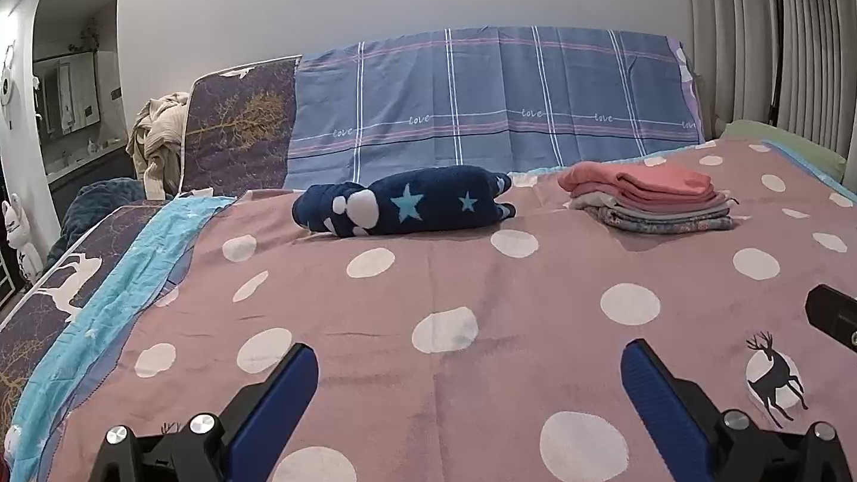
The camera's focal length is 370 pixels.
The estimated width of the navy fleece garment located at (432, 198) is 8.6 cm.
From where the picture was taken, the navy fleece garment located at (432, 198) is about 49.6 cm away.
